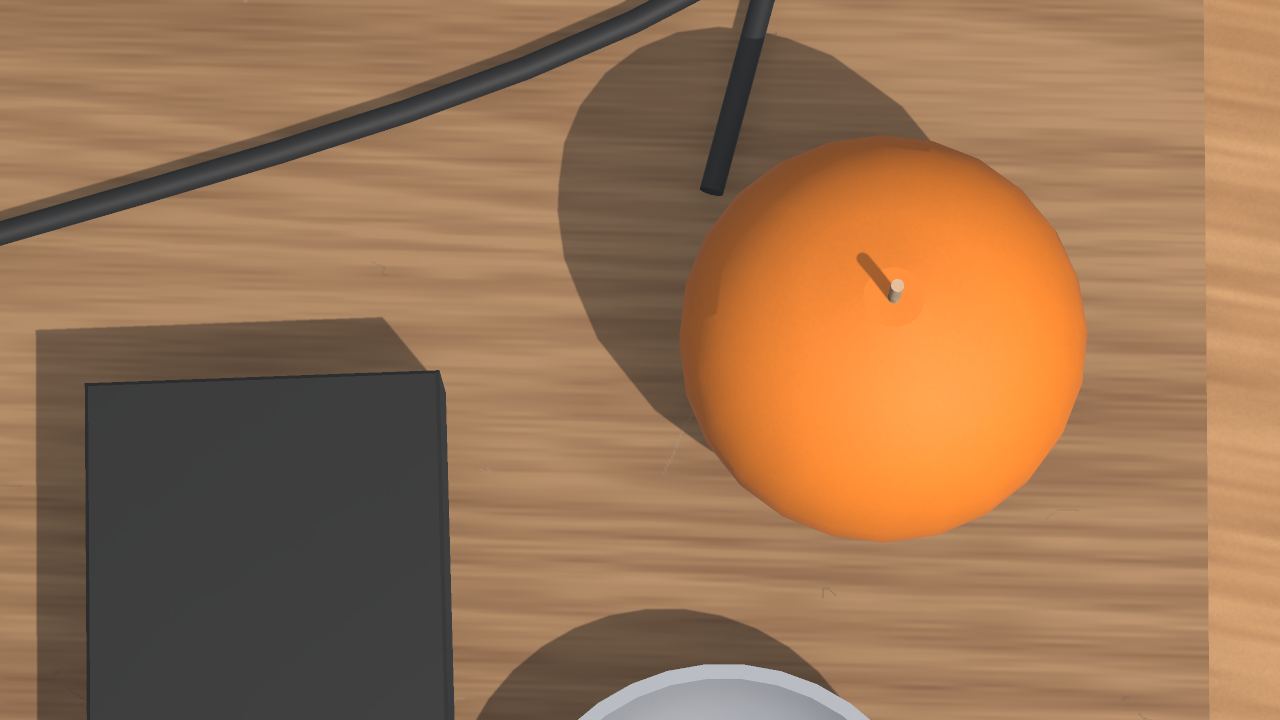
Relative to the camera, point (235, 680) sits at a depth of 73 cm.
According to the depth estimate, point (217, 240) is 78 cm from the camera.
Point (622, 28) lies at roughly 78 cm from the camera.
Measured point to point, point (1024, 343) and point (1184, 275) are 9 cm apart.
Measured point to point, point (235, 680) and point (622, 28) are 16 cm apart.
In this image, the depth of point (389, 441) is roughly 74 cm.
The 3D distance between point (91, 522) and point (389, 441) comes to 6 cm.
